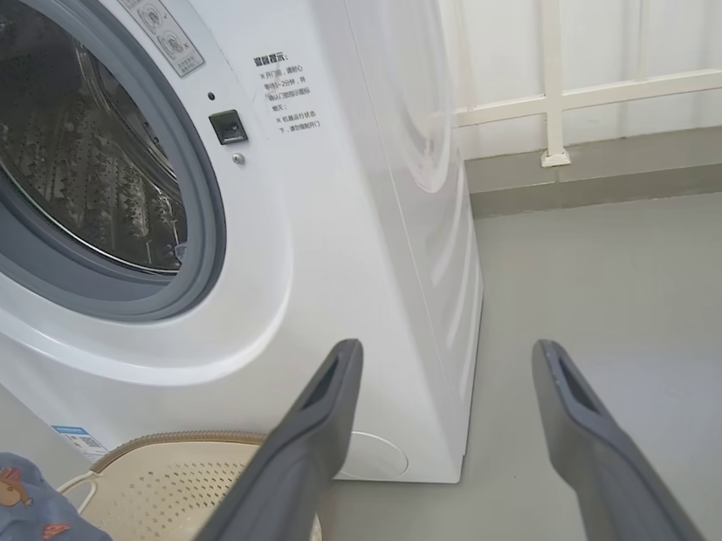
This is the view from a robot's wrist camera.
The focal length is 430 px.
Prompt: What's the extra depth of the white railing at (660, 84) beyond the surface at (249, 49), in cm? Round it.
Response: ~57 cm.

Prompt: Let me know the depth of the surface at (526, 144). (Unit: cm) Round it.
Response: ~102 cm.

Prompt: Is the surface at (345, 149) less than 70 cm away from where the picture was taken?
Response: Yep.

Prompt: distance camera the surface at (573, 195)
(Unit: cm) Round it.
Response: ~91 cm.

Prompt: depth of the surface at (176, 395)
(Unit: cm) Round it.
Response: ~52 cm.

